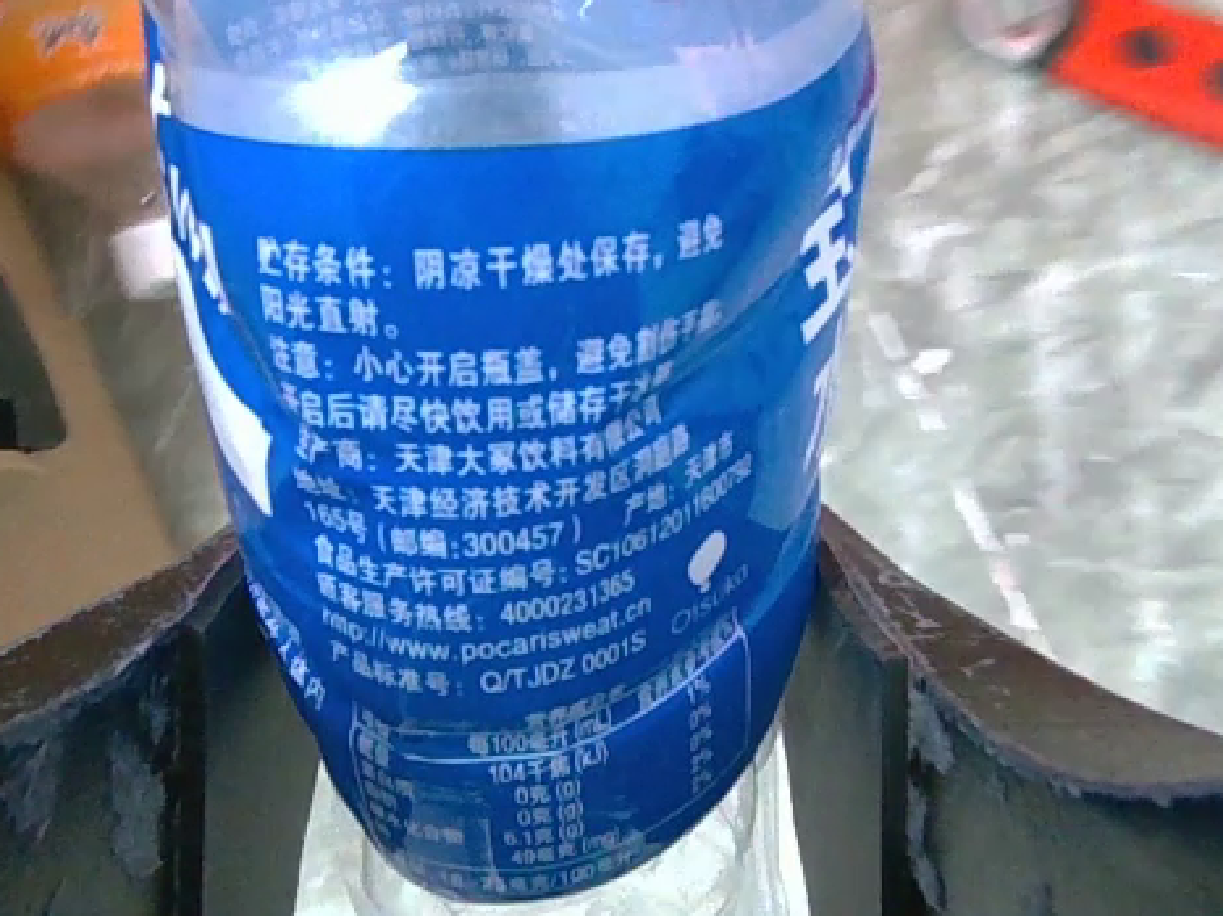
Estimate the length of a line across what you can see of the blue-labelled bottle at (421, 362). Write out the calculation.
True size ≈ 4.8 cm
Edge pixels: (198, 362), (835, 362)
Size in pixels = 835 - 198 = 637 px
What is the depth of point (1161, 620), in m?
0.345
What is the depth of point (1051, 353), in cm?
35.1
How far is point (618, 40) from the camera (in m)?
0.065
